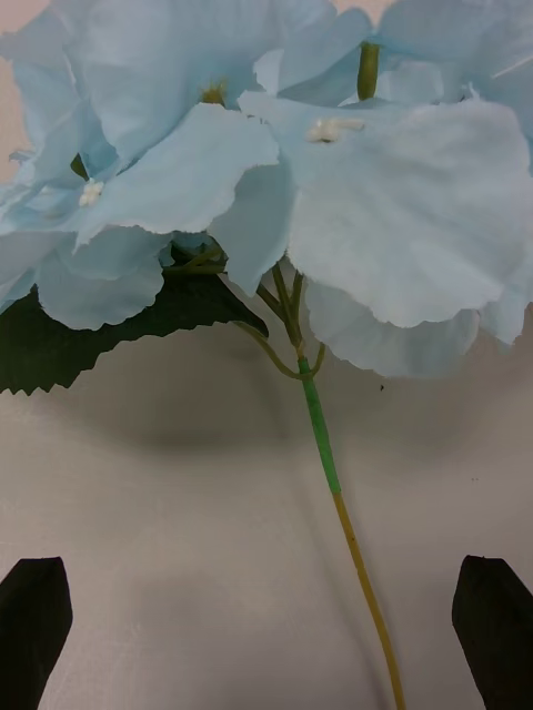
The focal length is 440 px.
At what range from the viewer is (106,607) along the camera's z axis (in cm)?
14.6

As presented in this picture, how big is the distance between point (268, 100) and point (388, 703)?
0.184 m

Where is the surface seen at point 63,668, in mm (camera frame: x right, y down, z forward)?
(-66, 104, 142)

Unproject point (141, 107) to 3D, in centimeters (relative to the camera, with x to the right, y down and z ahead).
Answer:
(-2.3, -4.6, 8.0)

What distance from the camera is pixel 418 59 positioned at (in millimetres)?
90

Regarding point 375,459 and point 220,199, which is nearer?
point 220,199

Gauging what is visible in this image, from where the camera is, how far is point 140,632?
0.477 ft

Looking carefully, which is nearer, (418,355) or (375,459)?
(418,355)

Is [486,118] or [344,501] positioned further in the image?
[344,501]

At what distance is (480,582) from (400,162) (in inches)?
3.44

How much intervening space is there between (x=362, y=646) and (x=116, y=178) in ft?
0.533

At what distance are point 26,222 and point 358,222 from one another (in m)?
0.062

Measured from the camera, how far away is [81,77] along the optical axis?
0.078 metres

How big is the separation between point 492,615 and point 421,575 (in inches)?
2.75

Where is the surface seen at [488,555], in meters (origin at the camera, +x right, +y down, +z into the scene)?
(0.081, 0.073, 0.157)

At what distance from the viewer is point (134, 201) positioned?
7.4 cm

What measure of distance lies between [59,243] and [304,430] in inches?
4.20

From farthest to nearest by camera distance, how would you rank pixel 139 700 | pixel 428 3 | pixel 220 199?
pixel 139 700
pixel 428 3
pixel 220 199

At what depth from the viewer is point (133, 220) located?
0.069 metres

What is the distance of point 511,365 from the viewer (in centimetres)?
16.9

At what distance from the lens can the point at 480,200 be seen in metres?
0.069

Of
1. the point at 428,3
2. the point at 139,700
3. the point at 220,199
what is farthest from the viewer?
the point at 139,700

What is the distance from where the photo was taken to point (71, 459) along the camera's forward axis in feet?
0.504
